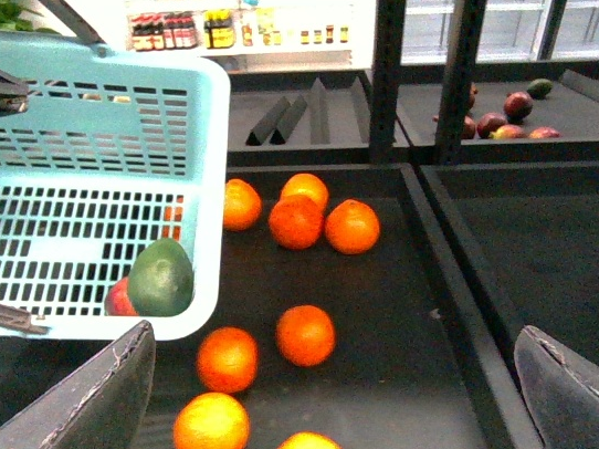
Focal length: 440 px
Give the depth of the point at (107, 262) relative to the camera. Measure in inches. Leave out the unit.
21.5

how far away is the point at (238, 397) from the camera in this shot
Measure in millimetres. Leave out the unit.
536

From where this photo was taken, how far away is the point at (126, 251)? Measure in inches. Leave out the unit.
22.1

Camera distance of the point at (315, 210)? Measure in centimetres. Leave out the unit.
76.7

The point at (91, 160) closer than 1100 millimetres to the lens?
Yes.

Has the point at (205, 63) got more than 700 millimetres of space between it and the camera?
No.

